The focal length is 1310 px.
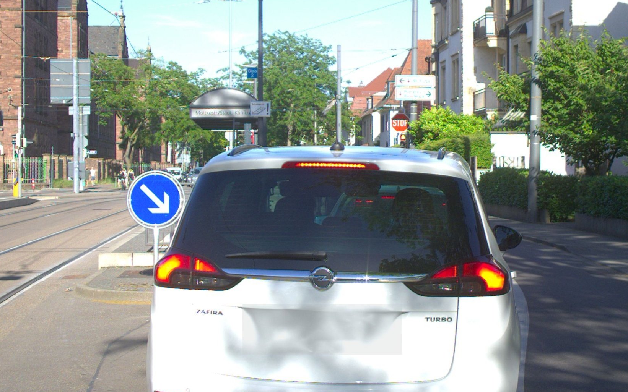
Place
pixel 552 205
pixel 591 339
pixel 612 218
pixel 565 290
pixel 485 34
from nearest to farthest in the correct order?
pixel 591 339, pixel 565 290, pixel 612 218, pixel 552 205, pixel 485 34

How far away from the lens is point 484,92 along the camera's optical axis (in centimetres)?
6681

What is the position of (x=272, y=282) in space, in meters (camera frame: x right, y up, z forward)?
(-0.19, -0.39, 5.87)

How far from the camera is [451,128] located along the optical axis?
5656 cm

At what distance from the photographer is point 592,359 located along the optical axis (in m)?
10.9

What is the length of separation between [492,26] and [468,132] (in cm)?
1630

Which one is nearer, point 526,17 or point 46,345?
point 46,345

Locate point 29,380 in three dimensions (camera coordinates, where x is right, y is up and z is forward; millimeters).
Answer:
(-2031, -1309, 9362)

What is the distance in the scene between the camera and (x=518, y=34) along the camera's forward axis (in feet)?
208

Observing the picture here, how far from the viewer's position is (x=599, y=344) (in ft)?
39.1

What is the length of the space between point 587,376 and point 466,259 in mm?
4680

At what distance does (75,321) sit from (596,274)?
9.21 meters

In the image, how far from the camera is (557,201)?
112ft

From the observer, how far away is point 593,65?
31.2 meters

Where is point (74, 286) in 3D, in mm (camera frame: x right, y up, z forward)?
(-2979, -1123, 16304)

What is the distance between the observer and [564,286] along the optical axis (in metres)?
17.4

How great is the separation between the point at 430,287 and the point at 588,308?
939 cm

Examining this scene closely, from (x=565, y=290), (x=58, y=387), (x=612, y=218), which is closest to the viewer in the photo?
(x=58, y=387)

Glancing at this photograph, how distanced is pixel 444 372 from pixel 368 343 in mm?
363

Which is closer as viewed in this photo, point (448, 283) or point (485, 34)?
point (448, 283)

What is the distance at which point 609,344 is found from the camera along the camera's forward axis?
11.9 meters

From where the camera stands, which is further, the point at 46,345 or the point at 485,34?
the point at 485,34

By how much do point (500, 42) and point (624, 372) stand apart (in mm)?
54235
